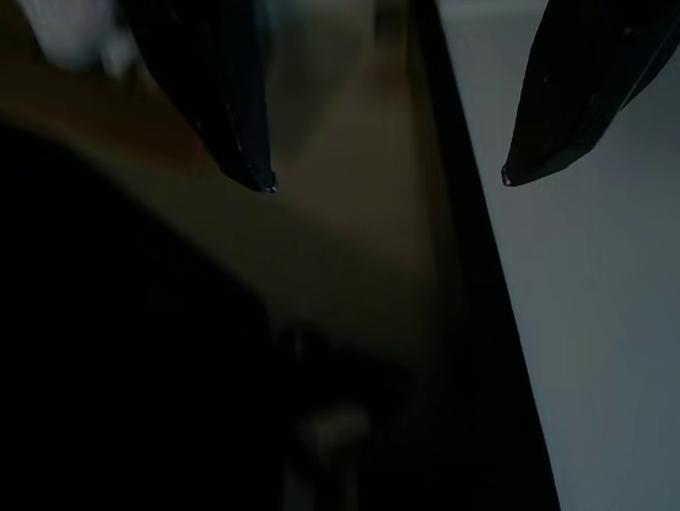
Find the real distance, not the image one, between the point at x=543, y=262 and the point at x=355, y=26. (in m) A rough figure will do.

0.55

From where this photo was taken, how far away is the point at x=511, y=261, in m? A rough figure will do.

0.40

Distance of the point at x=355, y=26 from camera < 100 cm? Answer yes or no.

Yes

